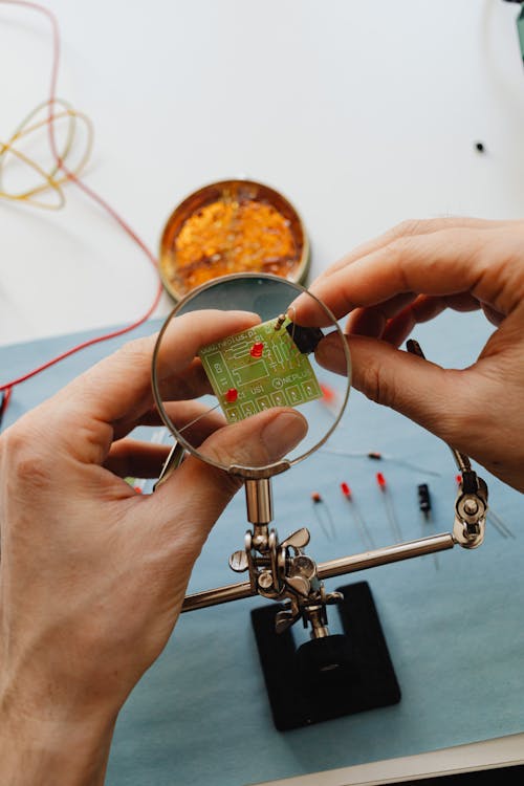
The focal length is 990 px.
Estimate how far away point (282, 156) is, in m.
0.457
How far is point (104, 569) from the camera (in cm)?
29.8
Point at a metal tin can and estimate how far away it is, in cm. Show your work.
Location: (232, 236)
Edges: (160, 247), (303, 225)
Apparent size = √((303 − 160)² + (247 − 225)²) = 145 px
Actual size ≈ 6.3 cm
Depth = focal length × actual size ÷ apparent size = 990 × 6.3 ÷ 145 = 43.0 cm
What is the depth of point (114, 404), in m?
0.310
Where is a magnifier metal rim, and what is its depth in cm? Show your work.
Location: (174, 430)
Edges: (235, 273), (256, 476)
Apparent size = √((256 − 235)² + (476 − 273)²) = 204 px
Actual size ≈ 6.2 cm
Depth = focal length × actual size ÷ apparent size = 990 × 6.2 ÷ 204 = 30.1 cm
